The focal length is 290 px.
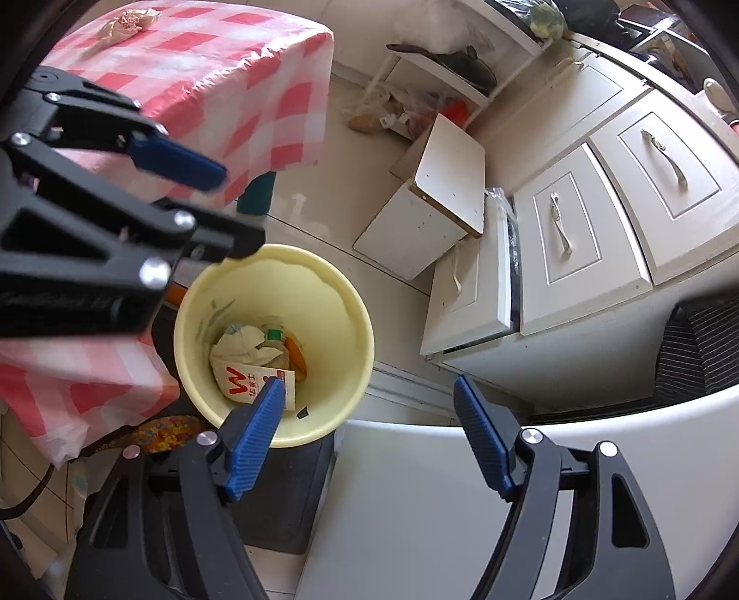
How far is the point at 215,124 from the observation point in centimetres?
17.4

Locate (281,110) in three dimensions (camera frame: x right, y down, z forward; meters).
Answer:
(-0.121, -0.273, 0.307)

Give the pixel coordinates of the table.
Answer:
(208, 69)

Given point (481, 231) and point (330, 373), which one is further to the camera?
point (481, 231)

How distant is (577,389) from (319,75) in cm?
79.4

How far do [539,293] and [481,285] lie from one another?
4.29 inches

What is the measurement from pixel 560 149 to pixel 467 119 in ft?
1.589

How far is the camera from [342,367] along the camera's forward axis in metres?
0.352

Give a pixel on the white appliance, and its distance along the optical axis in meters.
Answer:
(415, 507), 0.217 meters

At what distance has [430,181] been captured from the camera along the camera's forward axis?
1.530 ft

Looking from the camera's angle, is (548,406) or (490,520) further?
(548,406)

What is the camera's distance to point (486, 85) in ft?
2.086

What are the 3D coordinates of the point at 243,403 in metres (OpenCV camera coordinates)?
(-0.194, 0.145, 0.391)

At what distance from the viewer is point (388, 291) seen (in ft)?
2.184

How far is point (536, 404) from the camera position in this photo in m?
0.717

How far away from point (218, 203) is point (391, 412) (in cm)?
50.9

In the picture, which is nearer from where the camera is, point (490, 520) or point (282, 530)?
point (490, 520)

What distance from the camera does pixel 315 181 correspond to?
0.668 metres

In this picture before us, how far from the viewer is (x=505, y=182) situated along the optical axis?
0.548m

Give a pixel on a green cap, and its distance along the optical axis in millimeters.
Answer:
(274, 333), 459 millimeters
